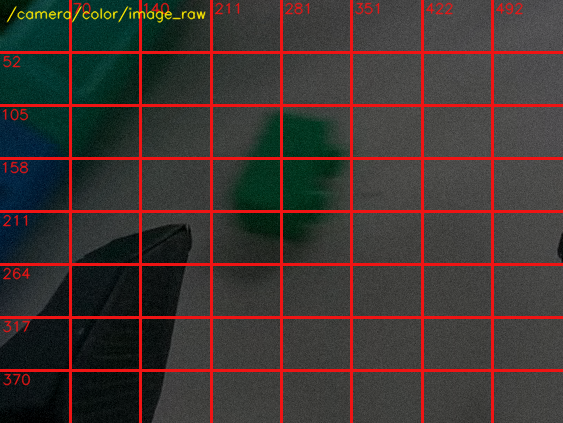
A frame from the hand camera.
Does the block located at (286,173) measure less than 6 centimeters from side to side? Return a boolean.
True
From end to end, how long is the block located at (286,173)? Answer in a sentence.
In the real world, the longest dimension of the block located at (286,173) is about 3.6 centimeters.
